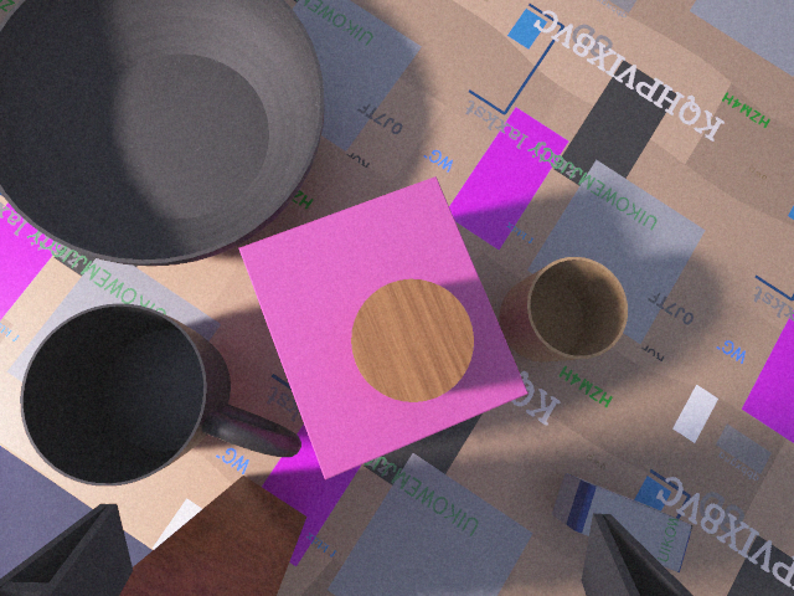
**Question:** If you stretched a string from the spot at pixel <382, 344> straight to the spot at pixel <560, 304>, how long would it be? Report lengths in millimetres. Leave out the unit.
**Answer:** 143

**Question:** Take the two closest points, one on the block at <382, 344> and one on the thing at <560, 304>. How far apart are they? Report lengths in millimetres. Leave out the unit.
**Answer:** 20

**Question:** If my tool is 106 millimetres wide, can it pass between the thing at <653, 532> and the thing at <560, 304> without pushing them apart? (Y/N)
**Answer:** N

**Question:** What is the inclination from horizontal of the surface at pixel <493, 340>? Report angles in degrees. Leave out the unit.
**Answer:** 0

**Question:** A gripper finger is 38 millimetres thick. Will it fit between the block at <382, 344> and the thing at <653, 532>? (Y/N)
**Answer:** Y

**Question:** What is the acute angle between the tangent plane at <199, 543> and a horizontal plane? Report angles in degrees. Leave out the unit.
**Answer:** 90

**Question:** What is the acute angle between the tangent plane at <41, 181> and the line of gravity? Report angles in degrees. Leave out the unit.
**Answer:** 43

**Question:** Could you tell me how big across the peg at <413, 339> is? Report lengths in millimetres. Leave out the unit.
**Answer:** 45

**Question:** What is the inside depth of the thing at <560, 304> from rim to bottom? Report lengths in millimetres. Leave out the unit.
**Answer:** 47

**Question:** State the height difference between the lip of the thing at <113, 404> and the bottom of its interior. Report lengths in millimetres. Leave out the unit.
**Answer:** 58

